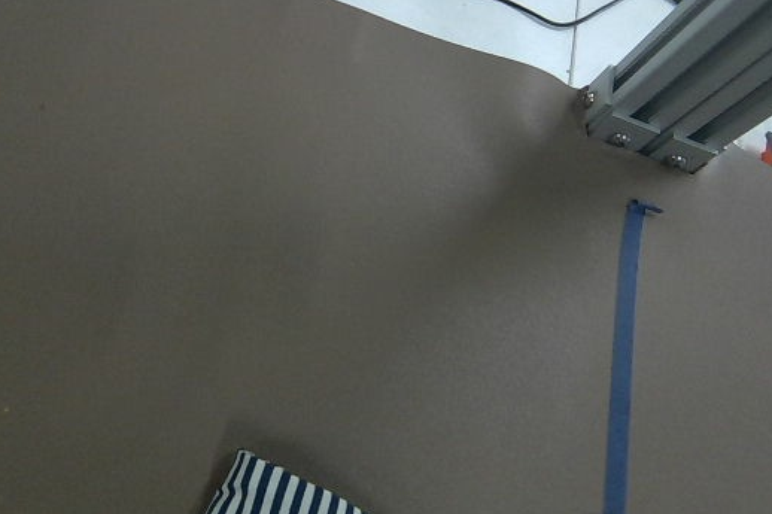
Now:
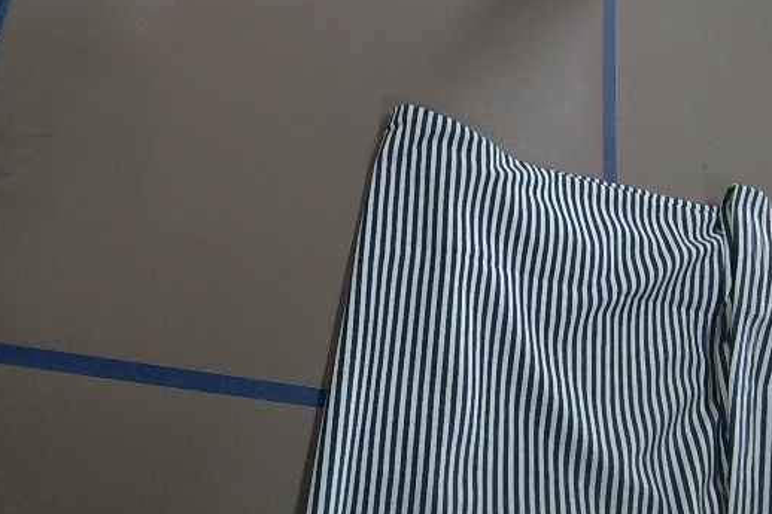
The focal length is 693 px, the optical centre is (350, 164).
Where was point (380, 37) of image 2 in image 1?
[245, 311]
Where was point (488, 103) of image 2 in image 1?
[411, 448]
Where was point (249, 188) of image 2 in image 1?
out of view
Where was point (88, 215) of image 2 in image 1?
out of view
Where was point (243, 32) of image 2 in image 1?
[5, 281]
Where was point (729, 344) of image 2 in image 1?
out of view
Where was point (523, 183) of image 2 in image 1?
out of view
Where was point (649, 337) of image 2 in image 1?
out of view
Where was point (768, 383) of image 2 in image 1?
out of view
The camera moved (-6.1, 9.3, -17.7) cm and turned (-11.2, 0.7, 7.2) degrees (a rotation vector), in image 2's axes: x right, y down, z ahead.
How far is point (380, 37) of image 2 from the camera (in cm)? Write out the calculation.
In image 1: (245, 311)
Lens distortion: small
Without the rotation = (245, 311) rotated by (11.2, -0.7, -7.2) degrees = (249, 186)
Shift in y = 186 − 37 = 149 px
Pixels from centre = 186 − 164 = 22 px
Depth = (focal length × move down − pixels from centre × move ahead) ÷ shift = (693 × 9.3 − 22 × (-17.7)) ÷ 149 = (6444.9 − (-389.4)) ÷ 149 = 6834.3 ÷ 149 = 45.9 cm
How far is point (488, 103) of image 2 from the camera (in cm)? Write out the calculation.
In image 1: (411, 448)
Lens distortion: small
Without the rotation = (411, 448) rotated by (11.2, -0.7, -7.2) degrees = (424, 291)
Shift in y = 291 − 103 = 188 px
Pixels from centre = 291 − 164 = 127 px
Depth = (focal length × move down − pixels from centre × move ahead) ÷ shift = (693 × 9.3 − 127 × (-17.7)) ÷ 188 = (6444.9 − (-2247.9)) ÷ 188 = 8692.8 ÷ 188 = 46.2 cm
